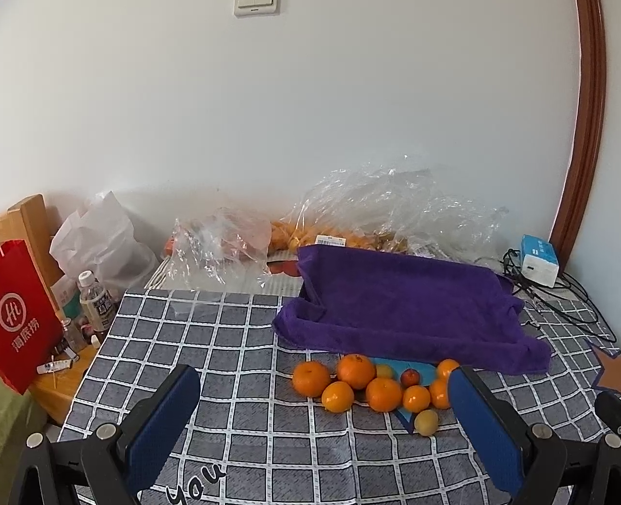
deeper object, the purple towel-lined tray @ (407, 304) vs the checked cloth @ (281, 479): The purple towel-lined tray.
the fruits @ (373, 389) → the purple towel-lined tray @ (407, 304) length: 0.190 meters.
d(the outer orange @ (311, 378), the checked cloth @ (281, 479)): 0.112 meters.
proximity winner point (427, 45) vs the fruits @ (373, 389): The fruits @ (373, 389).
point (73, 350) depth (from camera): 0.505 meters.
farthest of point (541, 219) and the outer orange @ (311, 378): Point (541, 219).
